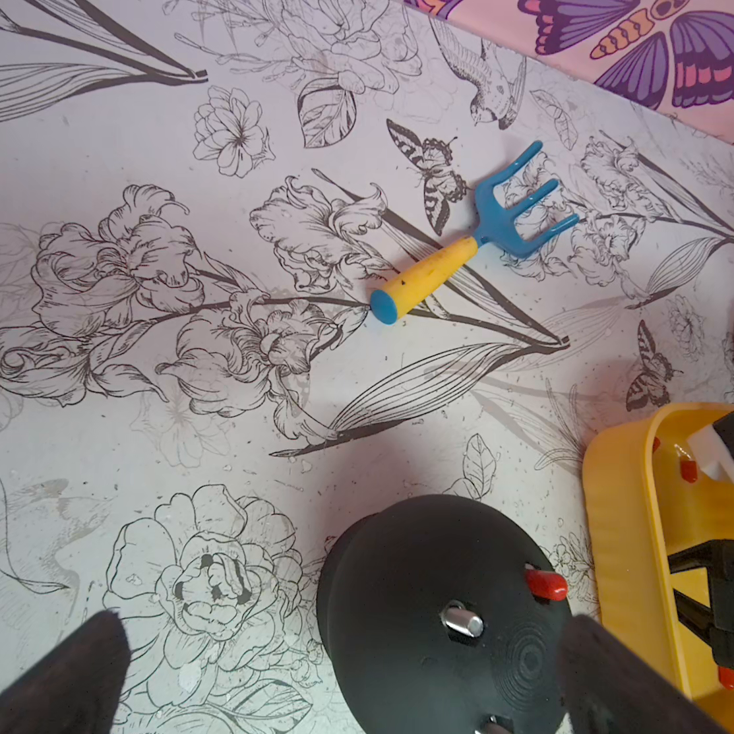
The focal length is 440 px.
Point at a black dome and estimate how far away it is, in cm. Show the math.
Position in the image: (419, 672)
Edges: (336, 680), (566, 599)
Size in pixels = sqrt((566 - 336)^2 + (680 - 599)^2) = 244 px
Physical size ≈ 10.4 cm
Depth = focal length * physical size / size in pixels = 440 * 10.4 / 244 = 18.8 cm
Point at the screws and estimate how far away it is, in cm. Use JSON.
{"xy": [463, 620], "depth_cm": 17.0}
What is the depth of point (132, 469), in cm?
24.3
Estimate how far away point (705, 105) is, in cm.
53.9
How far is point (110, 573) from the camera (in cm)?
22.9
